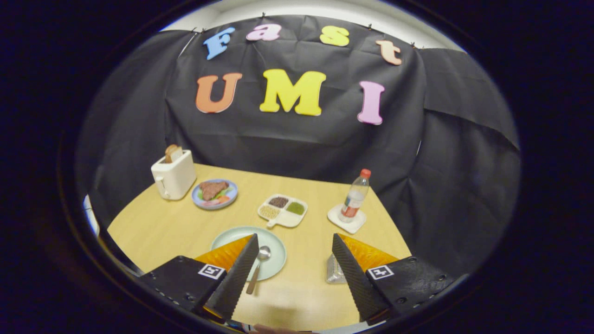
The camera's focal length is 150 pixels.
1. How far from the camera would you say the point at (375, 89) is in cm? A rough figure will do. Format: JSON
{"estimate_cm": 67}
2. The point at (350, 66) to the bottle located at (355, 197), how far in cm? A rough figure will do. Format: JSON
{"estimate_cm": 82}
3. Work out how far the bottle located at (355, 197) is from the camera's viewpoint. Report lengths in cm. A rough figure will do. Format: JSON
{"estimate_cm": 45}
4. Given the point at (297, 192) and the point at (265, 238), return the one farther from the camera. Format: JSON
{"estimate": "point at (297, 192)"}
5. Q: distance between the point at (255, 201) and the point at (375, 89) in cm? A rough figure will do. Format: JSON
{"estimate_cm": 93}
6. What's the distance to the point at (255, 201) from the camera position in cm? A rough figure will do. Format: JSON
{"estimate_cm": 58}
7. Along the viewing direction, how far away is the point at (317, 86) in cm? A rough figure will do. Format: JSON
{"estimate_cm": 69}
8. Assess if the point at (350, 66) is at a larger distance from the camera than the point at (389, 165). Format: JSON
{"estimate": false}
